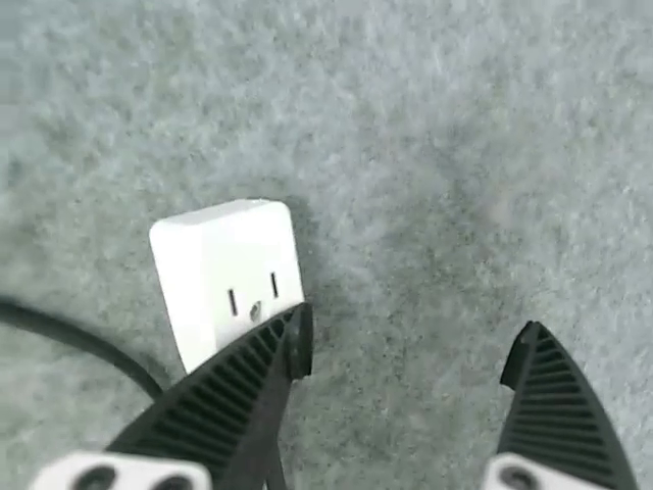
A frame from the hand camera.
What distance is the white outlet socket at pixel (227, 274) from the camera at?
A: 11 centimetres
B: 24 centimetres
A
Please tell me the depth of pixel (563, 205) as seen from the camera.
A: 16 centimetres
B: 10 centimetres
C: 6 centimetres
A
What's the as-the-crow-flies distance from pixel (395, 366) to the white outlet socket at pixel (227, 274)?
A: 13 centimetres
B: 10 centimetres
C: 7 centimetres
C
